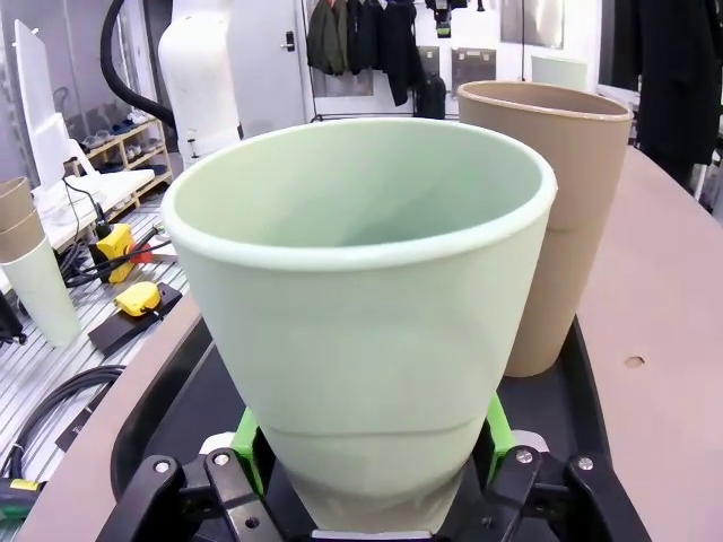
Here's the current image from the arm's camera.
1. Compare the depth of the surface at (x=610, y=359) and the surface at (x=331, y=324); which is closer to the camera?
The surface at (x=331, y=324)
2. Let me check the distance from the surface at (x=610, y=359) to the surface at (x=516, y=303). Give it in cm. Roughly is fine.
Approx. 22 cm
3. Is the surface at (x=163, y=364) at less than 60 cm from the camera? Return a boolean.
True
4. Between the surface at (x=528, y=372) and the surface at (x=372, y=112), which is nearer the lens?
The surface at (x=528, y=372)
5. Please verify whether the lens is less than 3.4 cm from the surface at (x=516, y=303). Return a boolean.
False
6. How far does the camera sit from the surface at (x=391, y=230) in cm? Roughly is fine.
Approx. 12 cm
